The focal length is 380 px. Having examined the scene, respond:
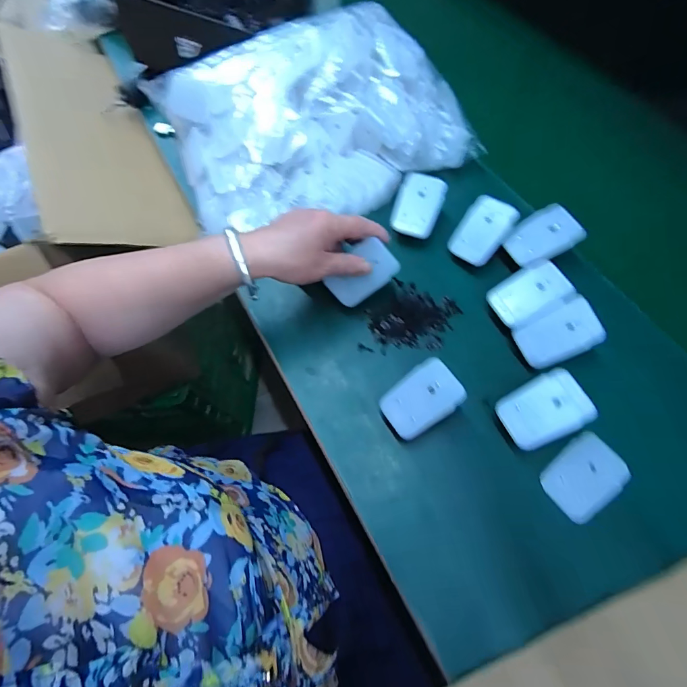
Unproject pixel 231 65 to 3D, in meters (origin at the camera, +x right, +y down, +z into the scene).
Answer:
(-0.131, -0.324, 0.444)

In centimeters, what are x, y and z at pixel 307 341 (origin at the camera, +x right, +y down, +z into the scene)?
(-3.9, -0.2, 41.2)

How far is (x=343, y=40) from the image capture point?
43.9 centimetres

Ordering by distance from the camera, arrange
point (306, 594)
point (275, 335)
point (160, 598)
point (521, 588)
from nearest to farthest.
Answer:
1. point (160, 598)
2. point (521, 588)
3. point (306, 594)
4. point (275, 335)

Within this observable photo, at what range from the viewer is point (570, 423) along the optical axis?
31.6cm

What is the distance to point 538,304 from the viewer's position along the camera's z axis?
36.4cm

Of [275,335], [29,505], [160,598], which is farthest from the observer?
[275,335]

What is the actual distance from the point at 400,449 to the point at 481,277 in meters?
0.21

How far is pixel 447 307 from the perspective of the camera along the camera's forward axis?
1.344ft

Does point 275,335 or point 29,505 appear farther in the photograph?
point 275,335

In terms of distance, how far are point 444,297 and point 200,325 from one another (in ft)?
1.86

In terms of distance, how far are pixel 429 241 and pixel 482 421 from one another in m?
0.21

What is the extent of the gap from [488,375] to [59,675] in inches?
13.91

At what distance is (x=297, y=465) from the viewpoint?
487 millimetres

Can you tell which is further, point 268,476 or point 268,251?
point 268,476

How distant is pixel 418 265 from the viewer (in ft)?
1.43

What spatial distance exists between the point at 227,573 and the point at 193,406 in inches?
24.21

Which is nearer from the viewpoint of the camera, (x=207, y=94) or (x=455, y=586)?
(x=455, y=586)

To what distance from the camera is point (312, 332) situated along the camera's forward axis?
1.361 ft

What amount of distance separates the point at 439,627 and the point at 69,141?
788mm

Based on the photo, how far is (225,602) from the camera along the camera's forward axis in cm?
23.0

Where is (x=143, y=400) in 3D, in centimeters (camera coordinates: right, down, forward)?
(-36.7, 10.5, 69.8)

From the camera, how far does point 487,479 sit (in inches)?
13.38
